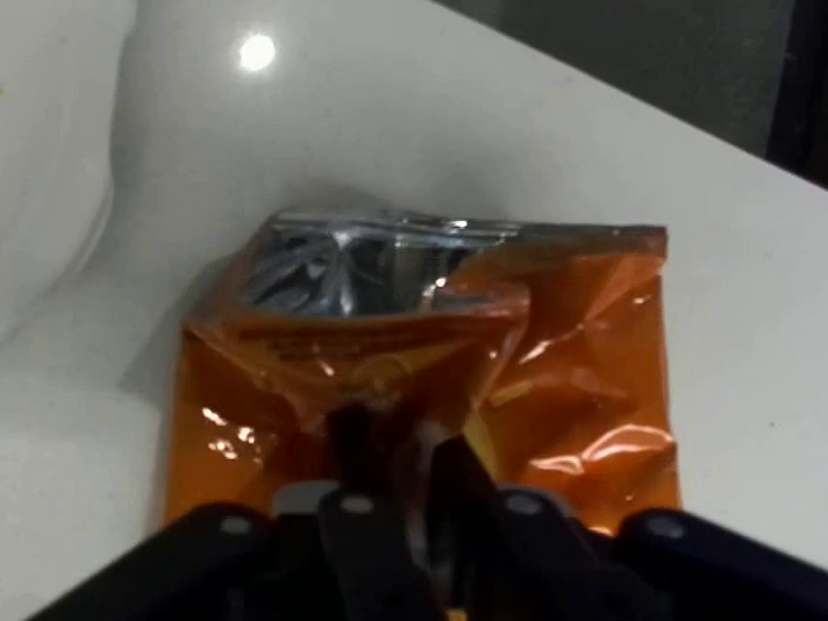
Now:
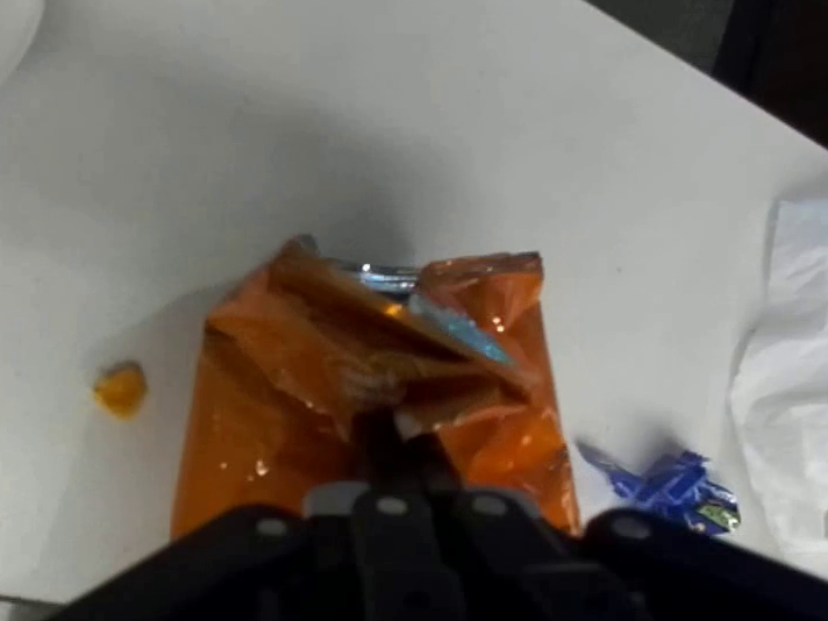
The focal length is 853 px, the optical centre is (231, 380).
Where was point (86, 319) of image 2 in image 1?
hidden
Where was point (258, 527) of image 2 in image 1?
on the gripper
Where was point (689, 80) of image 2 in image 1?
[827, 207]
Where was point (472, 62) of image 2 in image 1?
[587, 209]
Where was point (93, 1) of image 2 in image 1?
[166, 182]
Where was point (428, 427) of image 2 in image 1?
moved
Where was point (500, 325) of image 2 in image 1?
moved
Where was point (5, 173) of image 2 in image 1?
[72, 380]
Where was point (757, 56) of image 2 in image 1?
[810, 143]
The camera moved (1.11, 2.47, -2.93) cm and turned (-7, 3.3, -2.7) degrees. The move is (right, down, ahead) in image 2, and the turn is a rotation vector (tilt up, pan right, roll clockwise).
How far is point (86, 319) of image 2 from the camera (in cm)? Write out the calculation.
Match in image 1: hidden, so can't triangulate
Depth by eye ≈ 20.4 cm
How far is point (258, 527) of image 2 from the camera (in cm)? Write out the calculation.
Match in image 1: it moves with the camera, so can't triangulate
Depth by eye ≈ 11.9 cm
